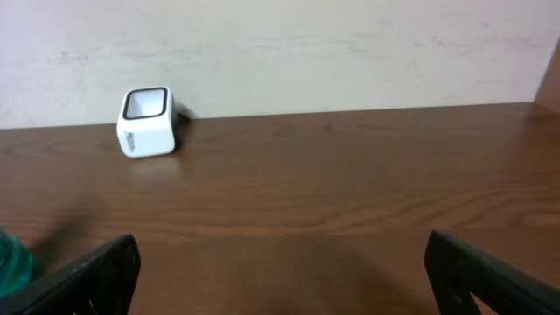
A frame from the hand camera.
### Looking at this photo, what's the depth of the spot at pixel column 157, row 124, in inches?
roughly 17.9 inches

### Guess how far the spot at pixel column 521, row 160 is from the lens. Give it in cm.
roughly 40.7 centimeters

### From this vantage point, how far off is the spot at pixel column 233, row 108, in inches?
roughly 23.6 inches

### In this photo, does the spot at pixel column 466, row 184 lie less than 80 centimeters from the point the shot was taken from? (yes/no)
yes

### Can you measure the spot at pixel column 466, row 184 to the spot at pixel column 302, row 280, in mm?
roughly 261 millimeters

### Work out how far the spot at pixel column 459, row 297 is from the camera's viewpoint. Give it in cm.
roughly 8.2 centimeters

